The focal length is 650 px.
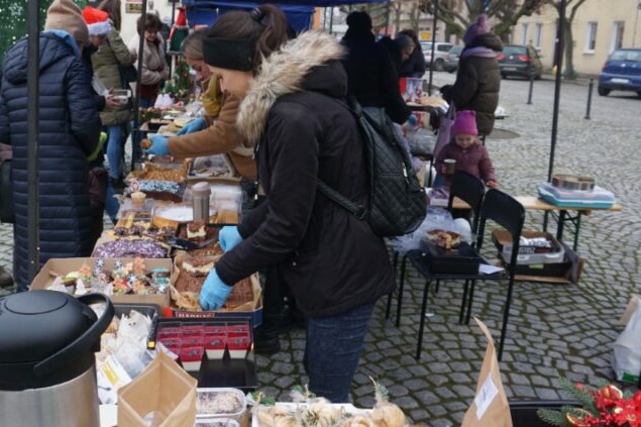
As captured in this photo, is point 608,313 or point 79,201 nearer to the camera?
point 79,201

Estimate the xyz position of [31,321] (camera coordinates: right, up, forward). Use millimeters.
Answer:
(-513, -192, 1115)

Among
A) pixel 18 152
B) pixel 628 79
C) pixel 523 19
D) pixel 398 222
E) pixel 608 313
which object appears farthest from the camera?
pixel 523 19

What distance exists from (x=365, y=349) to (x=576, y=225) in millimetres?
2442

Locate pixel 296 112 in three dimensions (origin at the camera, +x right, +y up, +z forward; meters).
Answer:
(-0.07, 0.30, 1.93)

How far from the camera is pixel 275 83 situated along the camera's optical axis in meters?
1.98

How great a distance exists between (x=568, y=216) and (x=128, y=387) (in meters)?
5.97

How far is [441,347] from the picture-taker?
4181mm

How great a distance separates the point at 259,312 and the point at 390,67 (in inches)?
140

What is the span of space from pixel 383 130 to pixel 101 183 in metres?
2.39

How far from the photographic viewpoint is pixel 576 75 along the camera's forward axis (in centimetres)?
3103

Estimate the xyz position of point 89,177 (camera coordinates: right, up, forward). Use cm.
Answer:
(-139, 22, 378)

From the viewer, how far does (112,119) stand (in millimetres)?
5954

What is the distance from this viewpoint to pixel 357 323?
7.47 ft

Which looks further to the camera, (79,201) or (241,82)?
(79,201)

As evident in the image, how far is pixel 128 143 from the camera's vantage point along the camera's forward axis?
30.4ft

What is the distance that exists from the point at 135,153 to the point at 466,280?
12.4 ft

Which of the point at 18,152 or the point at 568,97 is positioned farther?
the point at 568,97

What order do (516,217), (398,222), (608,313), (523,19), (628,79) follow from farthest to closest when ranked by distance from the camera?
(523,19), (628,79), (608,313), (516,217), (398,222)

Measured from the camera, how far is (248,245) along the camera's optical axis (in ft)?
6.82

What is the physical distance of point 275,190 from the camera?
1971 mm

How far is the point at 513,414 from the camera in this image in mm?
1957

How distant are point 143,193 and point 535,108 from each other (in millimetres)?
15153
